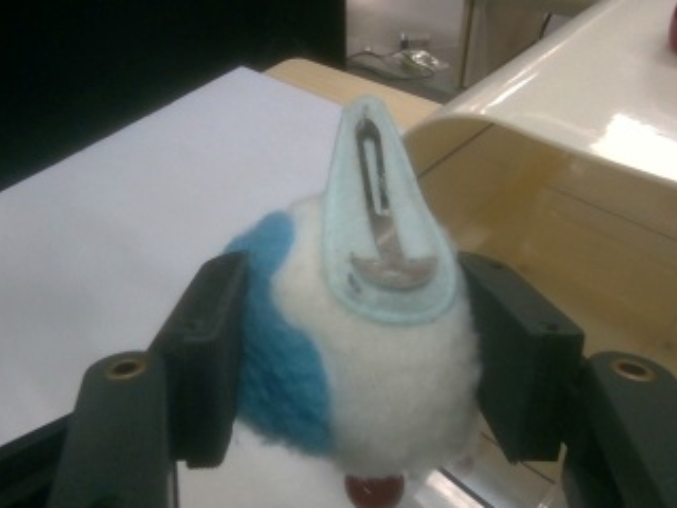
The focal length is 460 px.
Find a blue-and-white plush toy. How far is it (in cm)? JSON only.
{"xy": [358, 382], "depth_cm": 7.3}
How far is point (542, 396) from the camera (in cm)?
7.0
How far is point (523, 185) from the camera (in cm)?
25.8
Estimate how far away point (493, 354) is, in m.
0.078
